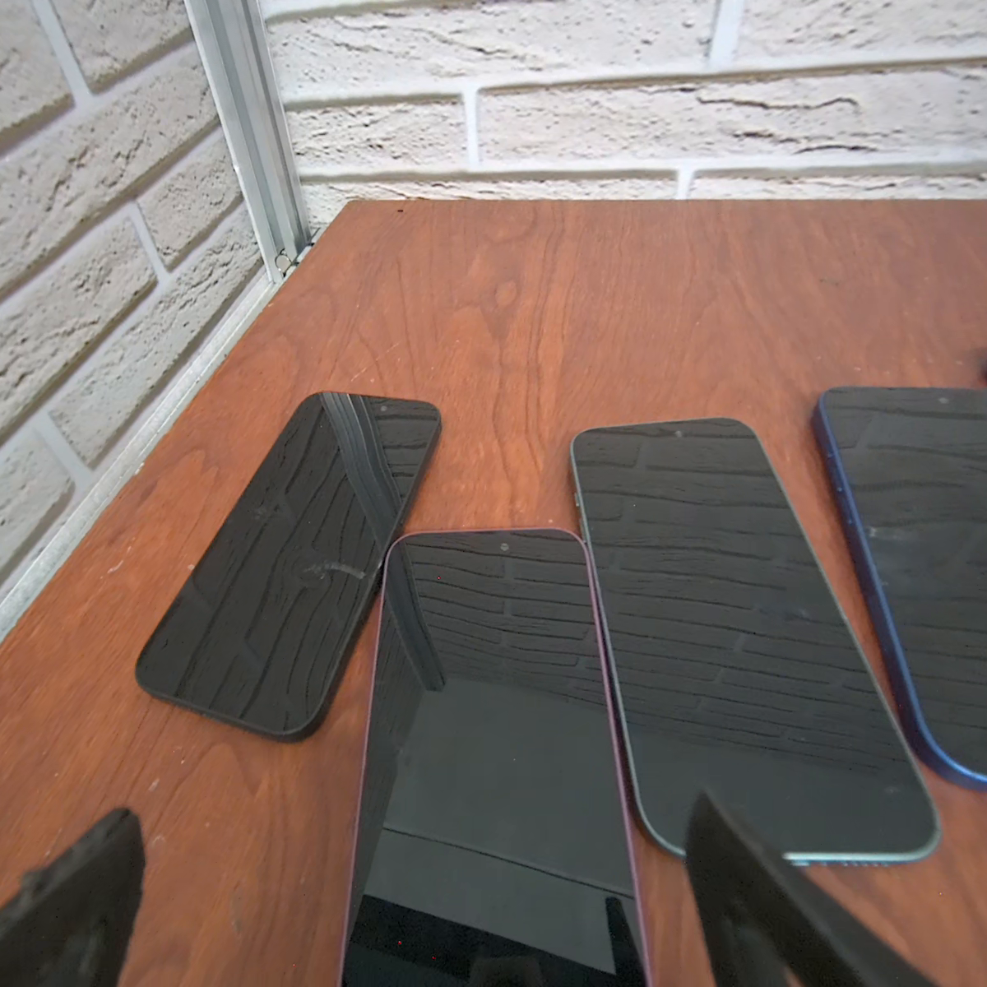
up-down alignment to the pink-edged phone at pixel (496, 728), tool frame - down by 4.2 cm
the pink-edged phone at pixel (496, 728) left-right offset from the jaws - right by 2.3 cm
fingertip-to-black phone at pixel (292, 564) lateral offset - left by 5.0 cm
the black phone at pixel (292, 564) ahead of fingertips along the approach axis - 12.2 cm
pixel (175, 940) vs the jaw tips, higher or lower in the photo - lower
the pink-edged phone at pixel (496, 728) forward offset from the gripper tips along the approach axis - 5.7 cm
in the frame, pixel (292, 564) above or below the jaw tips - above
